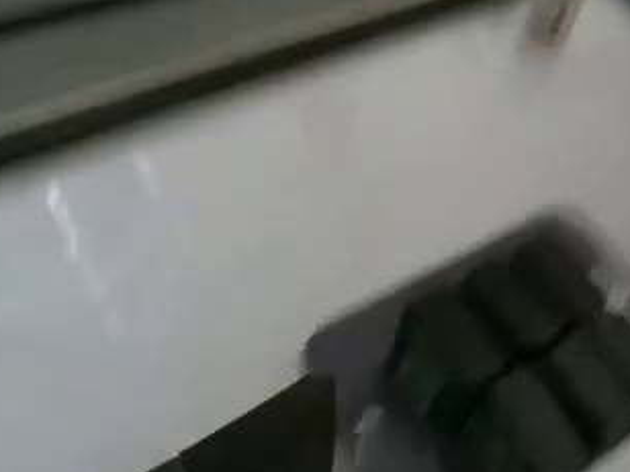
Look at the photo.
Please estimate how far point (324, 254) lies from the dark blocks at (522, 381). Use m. 0.177 meters
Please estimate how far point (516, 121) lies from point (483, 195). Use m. 0.085 meters
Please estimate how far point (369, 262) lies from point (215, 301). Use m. 0.105 meters
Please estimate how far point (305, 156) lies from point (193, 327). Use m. 0.154 meters
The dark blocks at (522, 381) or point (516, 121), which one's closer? the dark blocks at (522, 381)
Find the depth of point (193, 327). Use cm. 43.0 centimeters
